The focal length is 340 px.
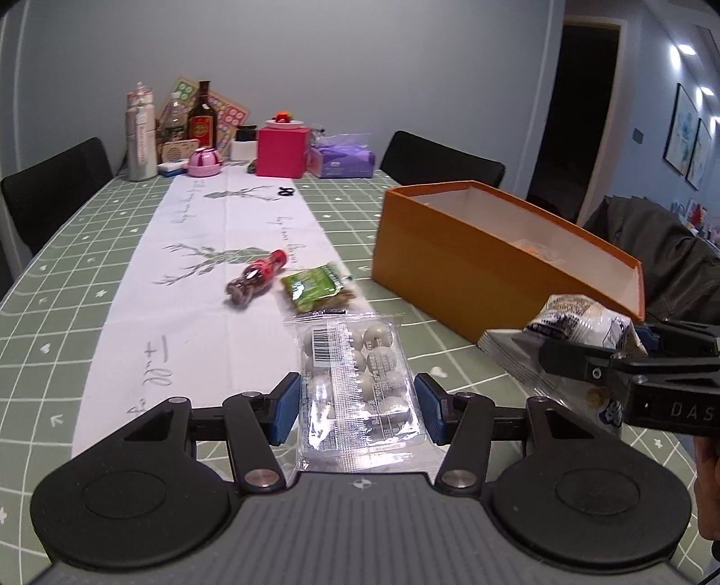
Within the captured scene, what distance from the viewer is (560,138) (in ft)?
6.70

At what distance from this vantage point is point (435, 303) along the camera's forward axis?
36.3 centimetres

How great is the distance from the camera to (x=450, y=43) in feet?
3.06

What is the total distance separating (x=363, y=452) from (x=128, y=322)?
300 mm

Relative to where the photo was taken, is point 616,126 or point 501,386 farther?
point 616,126

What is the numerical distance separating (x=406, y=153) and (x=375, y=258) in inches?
25.58

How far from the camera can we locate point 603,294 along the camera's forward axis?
0.23 meters

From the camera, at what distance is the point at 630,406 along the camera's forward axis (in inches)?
3.64

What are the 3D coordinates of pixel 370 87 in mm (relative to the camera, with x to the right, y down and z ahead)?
(28, -719, 967)

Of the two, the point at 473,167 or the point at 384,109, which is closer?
the point at 473,167

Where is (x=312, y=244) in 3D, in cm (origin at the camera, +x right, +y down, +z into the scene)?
(-7.3, -8.2, 48.3)

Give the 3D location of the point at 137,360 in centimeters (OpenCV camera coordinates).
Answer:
(-20.5, 5.4, 25.3)

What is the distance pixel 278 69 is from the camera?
0.84 metres

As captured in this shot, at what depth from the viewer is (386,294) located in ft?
1.31

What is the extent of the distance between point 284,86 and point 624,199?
105.1 cm

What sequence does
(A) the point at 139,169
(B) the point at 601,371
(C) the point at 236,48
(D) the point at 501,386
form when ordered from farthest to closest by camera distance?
1. (C) the point at 236,48
2. (A) the point at 139,169
3. (D) the point at 501,386
4. (B) the point at 601,371

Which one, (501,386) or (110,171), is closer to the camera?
(501,386)

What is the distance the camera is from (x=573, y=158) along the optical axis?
2.00 metres

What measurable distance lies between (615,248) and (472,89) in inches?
40.85

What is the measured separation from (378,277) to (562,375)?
287 millimetres

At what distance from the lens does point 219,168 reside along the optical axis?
2.468 ft

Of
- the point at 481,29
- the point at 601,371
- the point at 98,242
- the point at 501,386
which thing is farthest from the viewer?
the point at 481,29

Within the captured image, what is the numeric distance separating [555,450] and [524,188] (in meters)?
1.68
